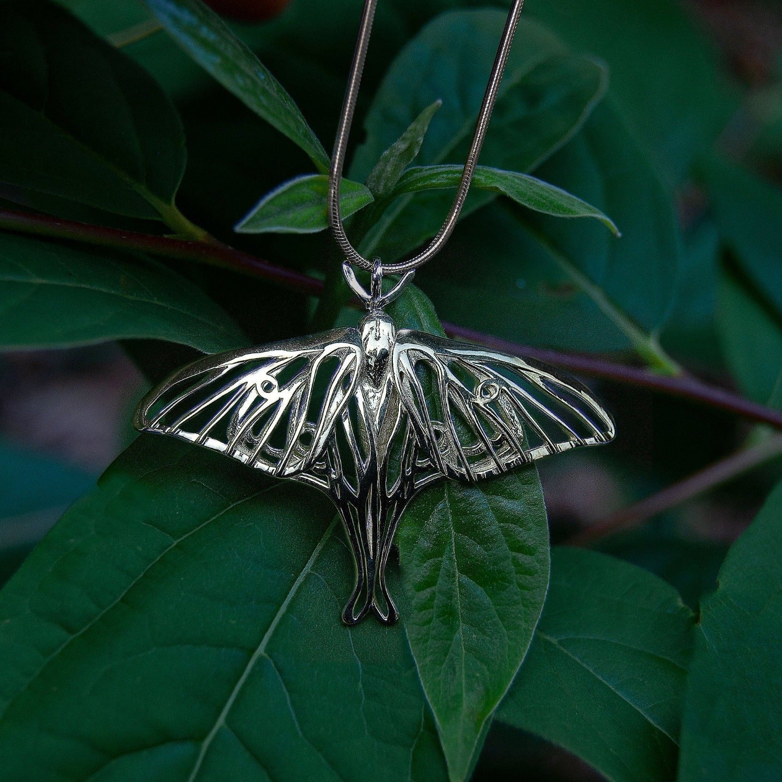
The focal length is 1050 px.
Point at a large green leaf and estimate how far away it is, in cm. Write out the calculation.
Position in the image: (461, 87)
Edges: (368, 239), (560, 45)
Apparent span = √((560 − 368)² + (239 − 45)²) = 273 px
True span ≈ 3.4 cm
Depth = focal length × true span / apparent span = 1050 × 3.4 / 273 = 13.1 cm
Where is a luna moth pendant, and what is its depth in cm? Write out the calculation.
Position in the image: (373, 420)
Edges: (138, 417), (611, 428)
Apparent span = √((611 − 138)² + (428 − 417)²) = 473 px
True span ≈ 4.8 cm
Depth = focal length × true span / apparent span = 1050 × 4.8 / 473 = 10.7 cm
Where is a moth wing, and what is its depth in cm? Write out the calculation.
Position in the image: (261, 400)
Edges: (136, 425), (358, 381)
Apparent span = √((358 − 136)² + (425 − 381)²) = 226 px
True span ≈ 2.3 cm
Depth = focal length × true span / apparent span = 1050 × 2.3 / 226 = 10.7 cm
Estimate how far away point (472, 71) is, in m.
0.135
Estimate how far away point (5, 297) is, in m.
0.096
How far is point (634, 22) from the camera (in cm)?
17.5
